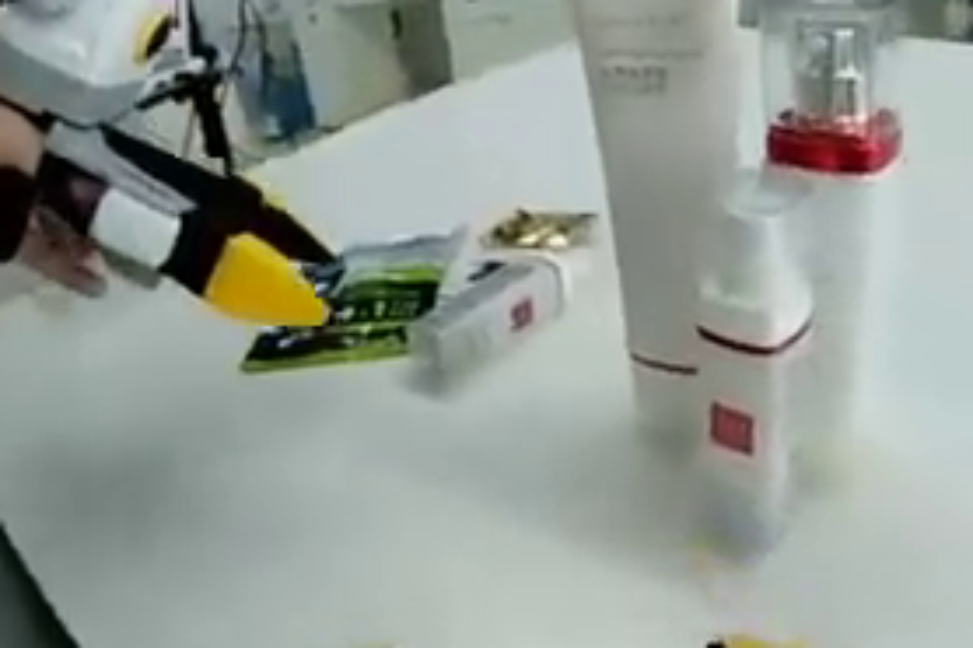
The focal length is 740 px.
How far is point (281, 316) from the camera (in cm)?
28.7
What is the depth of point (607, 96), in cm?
24.2
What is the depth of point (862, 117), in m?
0.199
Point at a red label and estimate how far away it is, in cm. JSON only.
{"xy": [726, 429], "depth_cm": 21.5}
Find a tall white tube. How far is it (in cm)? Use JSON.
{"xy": [656, 1], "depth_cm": 21.7}
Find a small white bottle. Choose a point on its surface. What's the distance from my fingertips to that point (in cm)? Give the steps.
Where the fingertips would meet: at (617, 631), depth ≈ 12.8 cm
Small white bottle: at (757, 316), depth ≈ 19.2 cm
Ahead = object depth − fingertip depth = 19.2 − 12.8 = 6.4 cm
Right of the fingertips ≈ 4.2 cm
Down from the fingertips ≈ -5.9 cm
Total distance = √(ahead² + right² + down²) = √(6.4² + 4.2² + (-5.9)²) = 9.7 cm
